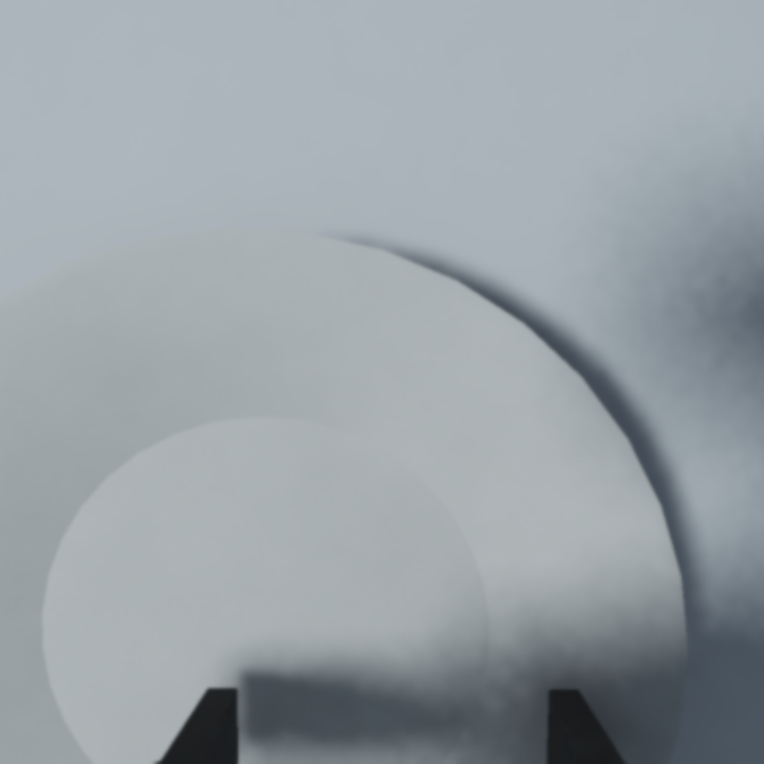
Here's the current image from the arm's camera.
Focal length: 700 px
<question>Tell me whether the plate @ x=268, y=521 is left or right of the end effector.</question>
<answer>Left</answer>
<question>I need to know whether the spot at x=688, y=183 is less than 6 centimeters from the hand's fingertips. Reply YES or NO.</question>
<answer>NO</answer>
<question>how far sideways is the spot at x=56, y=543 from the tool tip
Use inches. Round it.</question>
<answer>Left 3 inches</answer>
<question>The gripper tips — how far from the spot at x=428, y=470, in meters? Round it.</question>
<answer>About 0.05 meters</answer>
